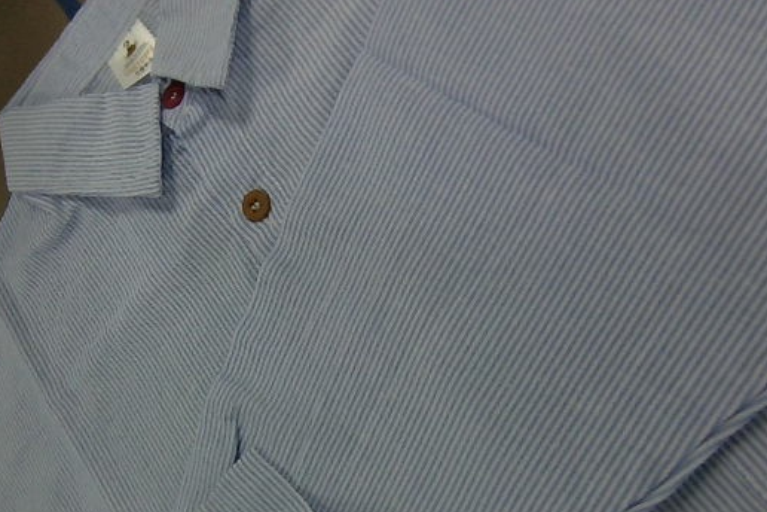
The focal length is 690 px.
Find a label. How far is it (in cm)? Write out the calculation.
Position in the image: (133, 57)
Edge pixels: (118, 78), (152, 34)
Span in pixels = sqrt((152 - 118)^2 + (78 - 34)^2) = 56 px
Real span ≈ 2.6 cm
Depth = focal length * real span / span in pixels = 690 * 2.6 / 56 = 32.0 cm
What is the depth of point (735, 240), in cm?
19.5
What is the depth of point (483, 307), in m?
0.231
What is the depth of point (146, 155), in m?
0.307
